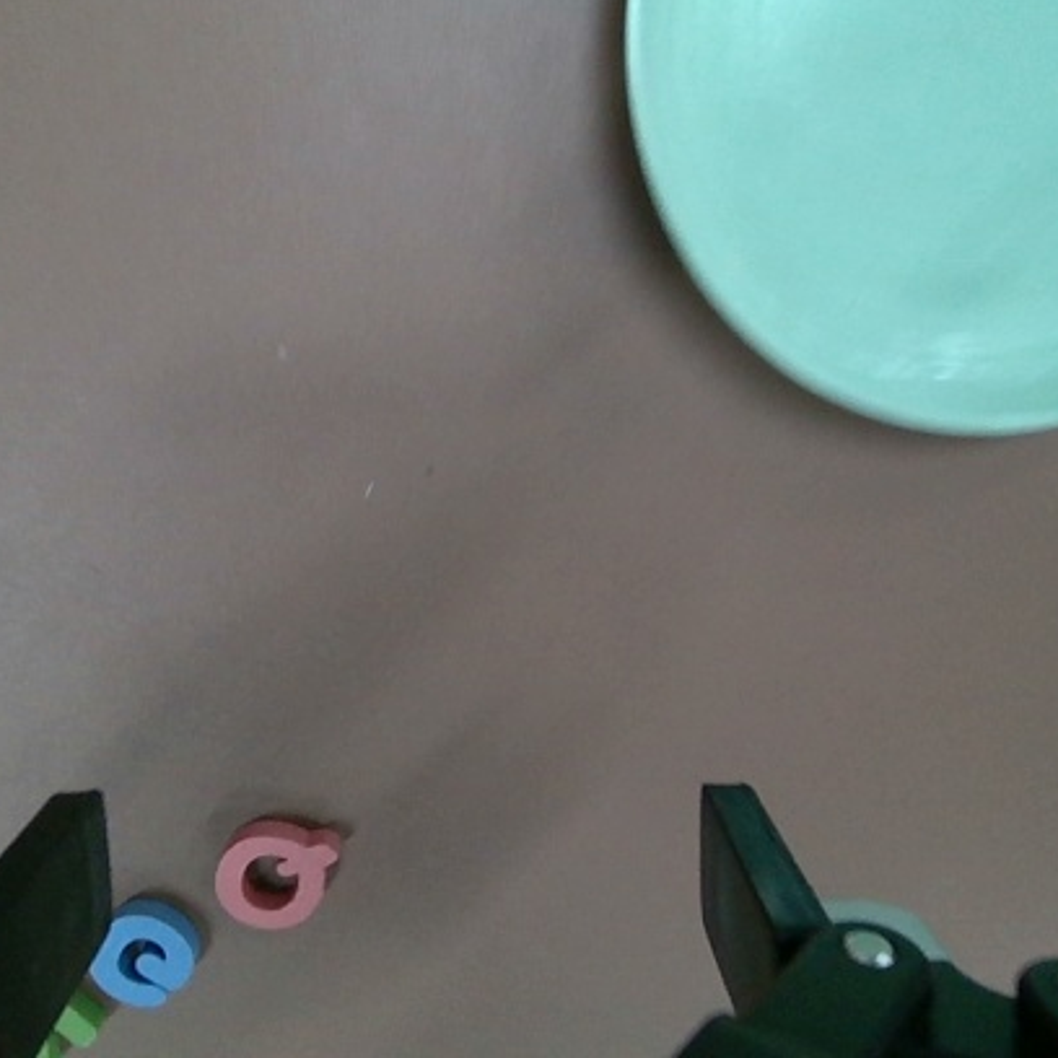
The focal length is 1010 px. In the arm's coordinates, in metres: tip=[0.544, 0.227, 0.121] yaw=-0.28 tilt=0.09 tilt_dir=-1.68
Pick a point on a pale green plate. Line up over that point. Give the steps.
Pale green plate: at (968, 99)
Where the gripper would land: (420, 558)
Gap right in the picture ≈ 0.148 m
Gap up in the picture ≈ 0.125 m
Picture right, in the arm's axes = (cos(yaw), sin(yaw)) = (cos(-0.28), sin(-0.28)) = (0.961, -0.276)
Picture up, in the arm's axes = (-sin(yaw), cos(yaw)) = (0.276, 0.961)
Move = gap right × picture right + gap up × picture up = 0.148 × (0.961, -0.276) + 0.125 × (0.276, 0.961) = (0.177, 0.079) m
Goal = tip + move = (0.544, 0.227) + (0.177, 0.079) = (0.721, 0.306) m
Length of the move = √(0.177² + 0.079²) = 0.194 m
Already lined up (within 0.02 m)? 0.194 ≥ 0.02, so no
